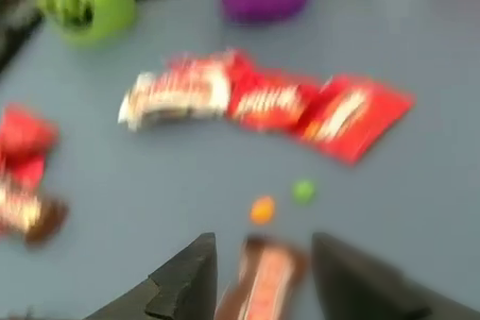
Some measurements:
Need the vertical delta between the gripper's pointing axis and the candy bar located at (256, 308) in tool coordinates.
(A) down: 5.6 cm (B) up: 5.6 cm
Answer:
A
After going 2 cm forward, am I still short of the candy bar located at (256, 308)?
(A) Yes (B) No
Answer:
A
